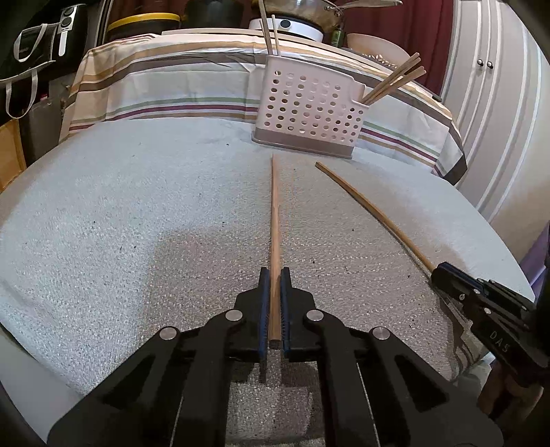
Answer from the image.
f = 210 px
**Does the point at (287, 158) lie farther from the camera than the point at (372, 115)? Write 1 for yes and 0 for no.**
0

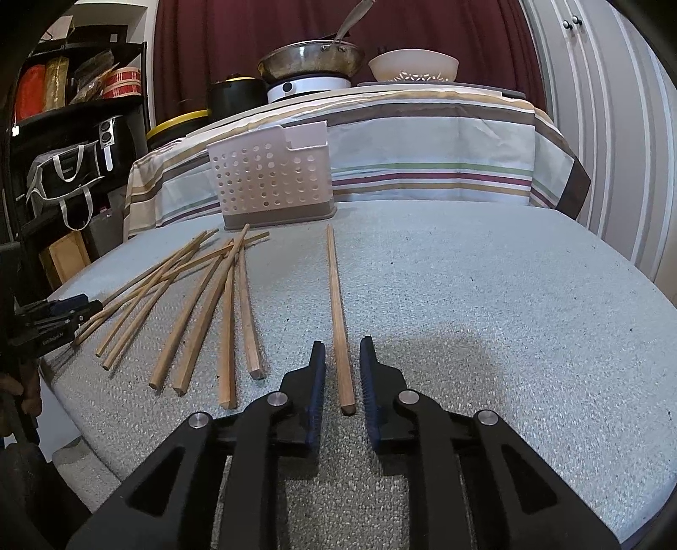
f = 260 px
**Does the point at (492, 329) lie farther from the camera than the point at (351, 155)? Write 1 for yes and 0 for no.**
0

